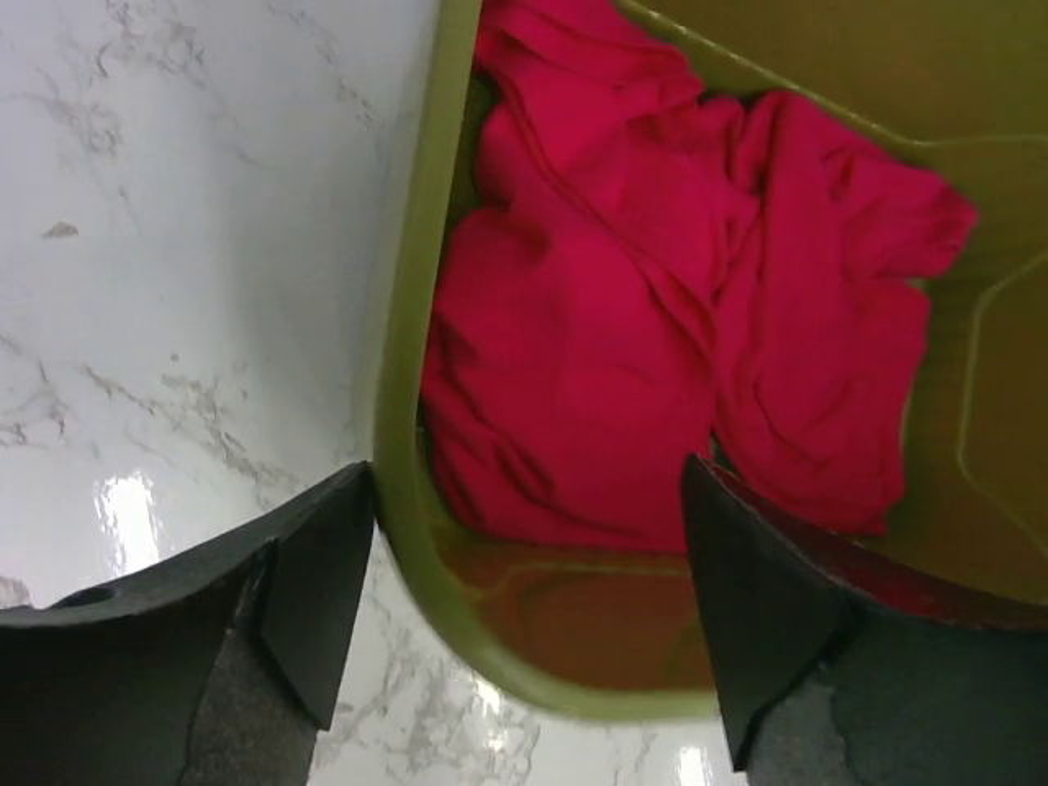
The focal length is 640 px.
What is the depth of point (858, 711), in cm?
6.9
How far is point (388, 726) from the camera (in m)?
0.31
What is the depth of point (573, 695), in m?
0.16
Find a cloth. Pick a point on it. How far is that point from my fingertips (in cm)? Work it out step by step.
Where the fingertips would meet: at (525, 477), depth ≈ 14.9 cm
Cloth: at (678, 269), depth ≈ 29.4 cm
Ahead = object depth - fingertip depth = 29.4 - 14.9 = 14.5 cm
Right of the fingertips ≈ 6.9 cm
Down from the fingertips ≈ -7.7 cm
Straight-line distance = sqrt(ahead^2 + right^2 + down^2) = sqrt(14.5^2 + 6.9^2 + (-7.7)^2) = 17.8 cm
